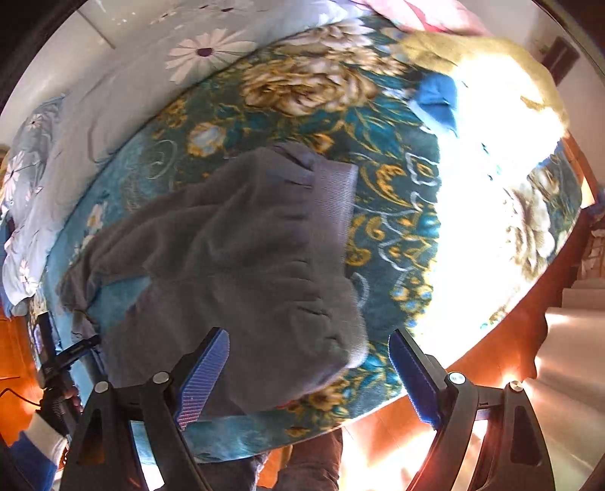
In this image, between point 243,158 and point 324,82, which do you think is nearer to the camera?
point 243,158

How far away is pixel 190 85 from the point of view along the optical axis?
13.03 inches

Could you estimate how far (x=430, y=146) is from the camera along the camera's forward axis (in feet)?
0.878

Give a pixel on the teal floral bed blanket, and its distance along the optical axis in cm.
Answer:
(378,125), 28.1 cm

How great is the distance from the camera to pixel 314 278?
0.240 meters

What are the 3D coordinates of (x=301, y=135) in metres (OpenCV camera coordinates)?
(-0.008, -0.176, 0.294)

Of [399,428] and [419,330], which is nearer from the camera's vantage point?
[419,330]

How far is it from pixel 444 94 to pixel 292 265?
29.2 cm

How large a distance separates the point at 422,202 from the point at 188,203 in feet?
1.022

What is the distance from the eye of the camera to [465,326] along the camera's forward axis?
0.241 metres

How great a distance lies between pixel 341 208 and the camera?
0.830 ft

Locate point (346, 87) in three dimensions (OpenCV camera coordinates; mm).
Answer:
(64, -281, 295)

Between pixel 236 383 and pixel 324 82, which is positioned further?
pixel 324 82

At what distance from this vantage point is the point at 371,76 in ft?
0.964

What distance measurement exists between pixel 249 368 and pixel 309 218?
0.184 m

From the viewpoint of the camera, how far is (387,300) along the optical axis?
0.848 ft

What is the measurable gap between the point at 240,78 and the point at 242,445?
633 mm

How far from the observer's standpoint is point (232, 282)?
0.836ft
